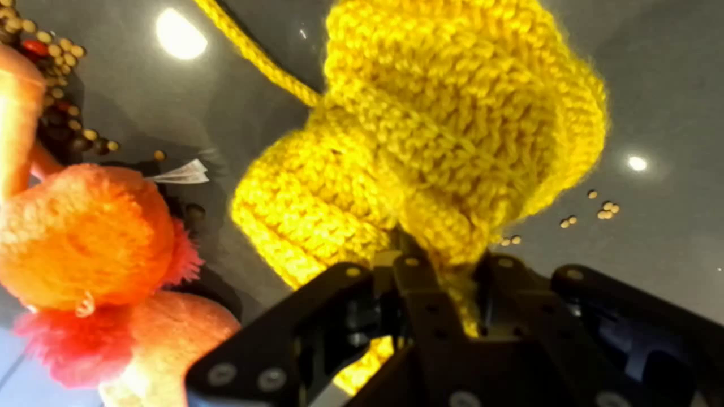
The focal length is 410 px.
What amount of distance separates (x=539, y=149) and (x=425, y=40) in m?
0.05

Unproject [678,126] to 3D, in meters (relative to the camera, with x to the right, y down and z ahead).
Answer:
(0.200, -0.049, 0.264)

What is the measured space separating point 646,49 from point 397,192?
20.3 centimetres

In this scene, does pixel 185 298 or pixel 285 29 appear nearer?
pixel 285 29

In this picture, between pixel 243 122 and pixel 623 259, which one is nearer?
pixel 243 122

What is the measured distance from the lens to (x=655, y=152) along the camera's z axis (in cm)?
26.9

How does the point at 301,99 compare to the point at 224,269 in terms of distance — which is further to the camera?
the point at 224,269

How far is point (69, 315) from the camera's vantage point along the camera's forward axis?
186 mm

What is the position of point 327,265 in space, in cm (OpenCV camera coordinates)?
(-1.3, 2.2, 14.9)

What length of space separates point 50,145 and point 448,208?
0.721 ft

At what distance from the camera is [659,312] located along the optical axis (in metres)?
0.10

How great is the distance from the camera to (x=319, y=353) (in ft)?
0.35

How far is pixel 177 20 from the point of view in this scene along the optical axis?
8.16 inches

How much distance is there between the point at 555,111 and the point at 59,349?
0.22 m

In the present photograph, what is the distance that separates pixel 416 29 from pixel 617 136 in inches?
7.42

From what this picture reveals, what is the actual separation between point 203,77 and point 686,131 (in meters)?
0.30

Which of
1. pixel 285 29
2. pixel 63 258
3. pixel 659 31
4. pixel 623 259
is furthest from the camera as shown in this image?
pixel 623 259

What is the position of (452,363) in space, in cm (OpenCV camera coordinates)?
(1.7, 3.0, 7.8)

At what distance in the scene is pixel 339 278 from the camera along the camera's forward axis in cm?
11.7

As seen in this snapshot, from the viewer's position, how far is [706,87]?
0.26 metres

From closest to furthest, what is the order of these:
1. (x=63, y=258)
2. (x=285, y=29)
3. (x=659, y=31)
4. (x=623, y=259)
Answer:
1. (x=63, y=258)
2. (x=285, y=29)
3. (x=659, y=31)
4. (x=623, y=259)

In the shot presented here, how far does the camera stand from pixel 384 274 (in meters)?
0.13

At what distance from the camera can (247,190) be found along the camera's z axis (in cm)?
16.1
